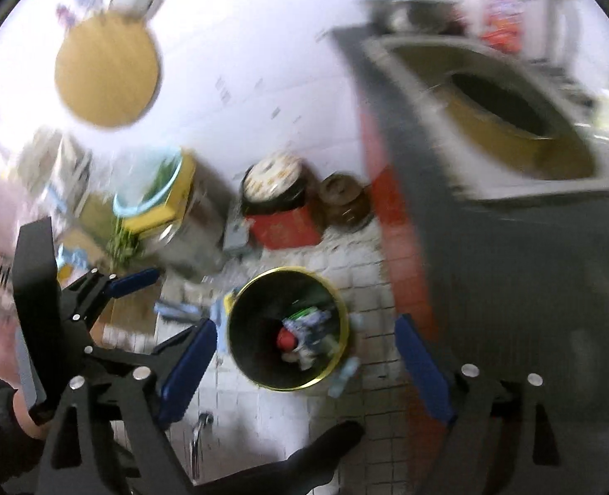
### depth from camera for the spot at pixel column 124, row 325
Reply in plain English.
1025 millimeters or so.

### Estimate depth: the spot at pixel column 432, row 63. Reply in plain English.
It's about 395 millimeters away.

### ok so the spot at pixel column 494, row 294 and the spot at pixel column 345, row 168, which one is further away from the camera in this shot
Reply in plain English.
That would be the spot at pixel column 345, row 168.

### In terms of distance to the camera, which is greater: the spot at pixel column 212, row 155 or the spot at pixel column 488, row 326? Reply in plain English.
The spot at pixel column 212, row 155 is farther.

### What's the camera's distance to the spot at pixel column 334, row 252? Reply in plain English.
About 1065 millimeters.

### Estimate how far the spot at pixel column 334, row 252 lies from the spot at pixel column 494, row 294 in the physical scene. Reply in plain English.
They're about 908 millimeters apart.

